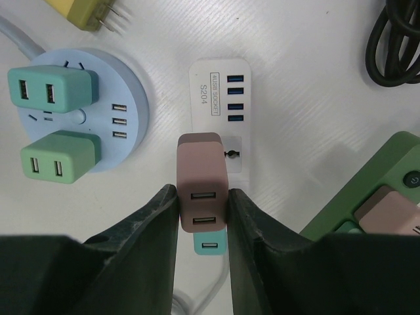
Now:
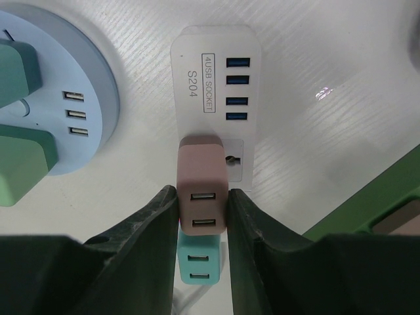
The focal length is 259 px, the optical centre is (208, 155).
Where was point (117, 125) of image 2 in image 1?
[146, 134]
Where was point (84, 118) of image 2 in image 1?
[125, 124]
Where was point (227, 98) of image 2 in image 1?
[228, 104]
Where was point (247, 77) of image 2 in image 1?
[242, 88]
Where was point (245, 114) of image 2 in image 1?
[242, 116]
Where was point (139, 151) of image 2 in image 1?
[161, 156]
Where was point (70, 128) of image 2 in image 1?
[113, 133]
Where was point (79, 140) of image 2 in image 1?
[119, 142]
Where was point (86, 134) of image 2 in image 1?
[125, 137]
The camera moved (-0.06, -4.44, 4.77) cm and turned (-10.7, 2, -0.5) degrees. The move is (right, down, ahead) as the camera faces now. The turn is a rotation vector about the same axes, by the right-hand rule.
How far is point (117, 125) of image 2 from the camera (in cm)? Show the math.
Same point in image 1: (146, 134)
Lens distortion: small
With the camera's turn undone = (146, 134) rotated by (10.7, -2, 0.5) degrees = (134, 83)
Disparity in y = 83 − 125 = -42 px
Pixels from centre = 83 − 155 = -72 px
Depth = (focal length × move down − pixels from centre × move ahead) ÷ disparity = (259 × (-4.44) − (-72) × 4.77) ÷ (-42) = (-1149.96 − (-343.44)) ÷ (-42) = -806.52 ÷ (-42) = 19.2 cm
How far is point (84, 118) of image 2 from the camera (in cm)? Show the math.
Same point in image 1: (125, 124)
Lens distortion: small
With the camera's turn undone = (125, 124) rotated by (10.7, -2, 0.5) degrees = (112, 72)
Disparity in y = 72 − 118 = -46 px
Pixels from centre = 72 − 155 = -83 px
Depth = (focal length × move down − pixels from centre × move ahead) ÷ disparity = (259 × (-4.44) − (-83) × 4.77) ÷ (-46) = (-1149.96 − (-395.91)) ÷ (-46) = -754.05 ÷ (-46) = 16.4 cm
